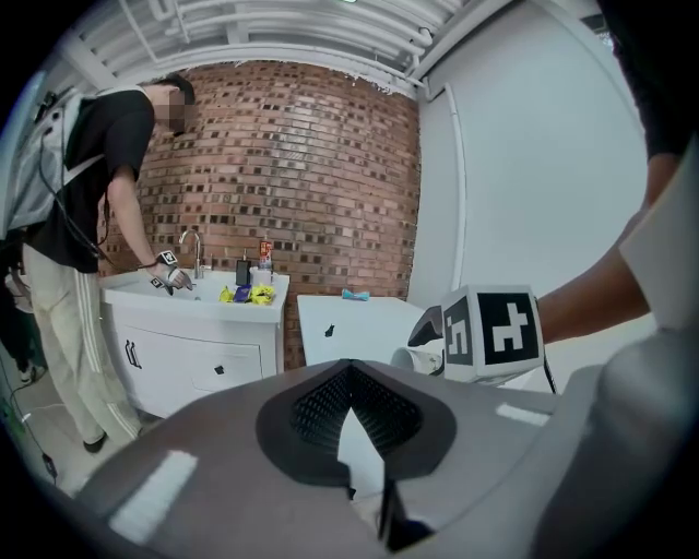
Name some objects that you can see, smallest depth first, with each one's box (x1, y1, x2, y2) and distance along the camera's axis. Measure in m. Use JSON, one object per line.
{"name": "yellow packet", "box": [218, 286, 234, 302], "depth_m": 0.493}
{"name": "blue packet", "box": [233, 285, 252, 304], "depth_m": 0.521}
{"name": "yellow packet", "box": [250, 285, 274, 305], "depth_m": 0.528}
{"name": "chrome faucet", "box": [179, 229, 212, 280], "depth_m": 0.703}
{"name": "red bottle", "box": [259, 235, 272, 271], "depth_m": 0.785}

